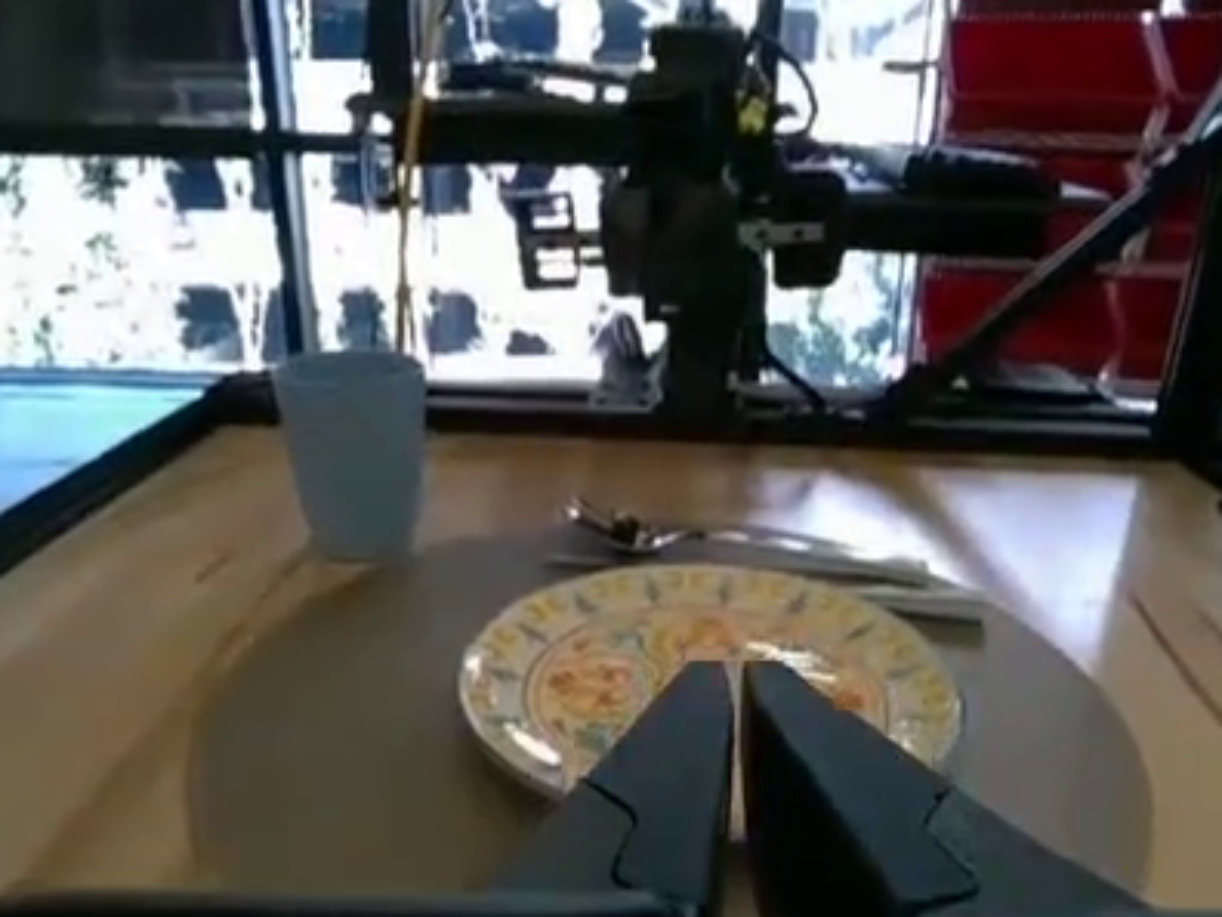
For my lab report, what is the width of the light blue cup at x=350, y=390? I need it in centimeters.
6.7 cm
Longest visible extent of the light blue cup at x=350, y=390? I need it in centimeters.
11.6 cm
Say the depth of the light blue cup at x=350, y=390. I need it in centimeters.
51.5 cm
In this picture, how far from the camera is the placemat at x=359, y=801? I need it in centimeters.
35.8 cm
